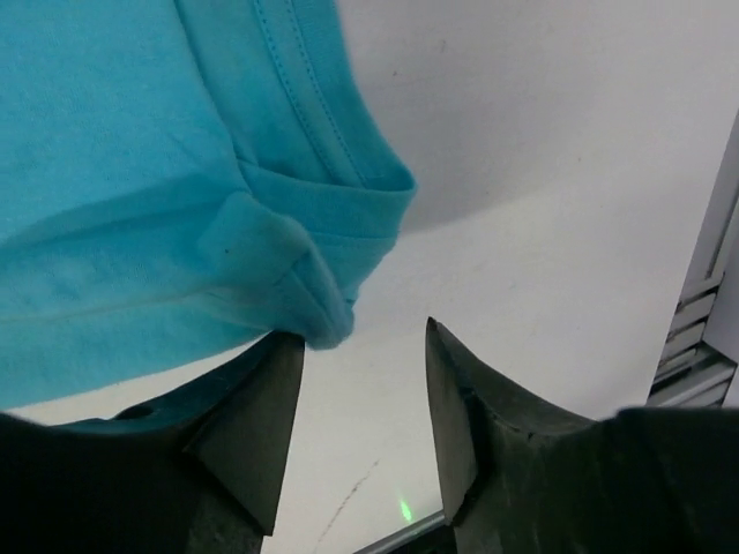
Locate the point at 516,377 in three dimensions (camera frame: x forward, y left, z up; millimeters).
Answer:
(265, -80, -60)

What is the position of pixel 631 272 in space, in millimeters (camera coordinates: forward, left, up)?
(256, -143, 1)

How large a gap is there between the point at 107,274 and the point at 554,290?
0.201 metres

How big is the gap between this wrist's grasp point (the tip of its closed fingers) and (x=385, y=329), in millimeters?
55

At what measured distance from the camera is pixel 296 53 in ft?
0.418

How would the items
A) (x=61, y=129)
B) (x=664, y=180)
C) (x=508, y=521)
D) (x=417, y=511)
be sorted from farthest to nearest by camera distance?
(x=417, y=511), (x=664, y=180), (x=61, y=129), (x=508, y=521)

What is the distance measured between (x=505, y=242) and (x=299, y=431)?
130 millimetres

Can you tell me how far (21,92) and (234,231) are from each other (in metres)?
0.060

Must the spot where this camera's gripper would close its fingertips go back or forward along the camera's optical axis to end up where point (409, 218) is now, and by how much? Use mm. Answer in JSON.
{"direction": "forward", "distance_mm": 29}

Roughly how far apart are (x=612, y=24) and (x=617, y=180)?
0.071 meters

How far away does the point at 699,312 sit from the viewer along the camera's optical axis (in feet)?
1.065

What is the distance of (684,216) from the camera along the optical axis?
0.249m

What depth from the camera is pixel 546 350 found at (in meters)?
0.262

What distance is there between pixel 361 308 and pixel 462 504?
11.4 cm

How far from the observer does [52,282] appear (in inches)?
5.18

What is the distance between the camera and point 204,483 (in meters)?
0.069

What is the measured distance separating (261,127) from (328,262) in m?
0.049

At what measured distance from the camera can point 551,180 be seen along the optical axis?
0.645 ft

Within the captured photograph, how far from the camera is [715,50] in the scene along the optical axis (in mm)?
196

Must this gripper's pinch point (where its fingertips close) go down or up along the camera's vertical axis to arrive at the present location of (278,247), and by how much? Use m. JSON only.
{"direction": "up", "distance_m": 0.027}

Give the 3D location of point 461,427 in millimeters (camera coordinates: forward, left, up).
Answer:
(84, -15, -28)

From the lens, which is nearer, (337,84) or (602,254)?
(337,84)

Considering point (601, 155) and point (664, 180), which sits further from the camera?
point (664, 180)

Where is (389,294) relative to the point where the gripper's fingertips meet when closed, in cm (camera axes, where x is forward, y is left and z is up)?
(4.5, -1.0, 1.0)

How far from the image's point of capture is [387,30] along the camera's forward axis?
139mm

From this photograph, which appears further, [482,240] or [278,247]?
[482,240]

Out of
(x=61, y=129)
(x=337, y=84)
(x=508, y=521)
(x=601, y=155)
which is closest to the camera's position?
(x=508, y=521)
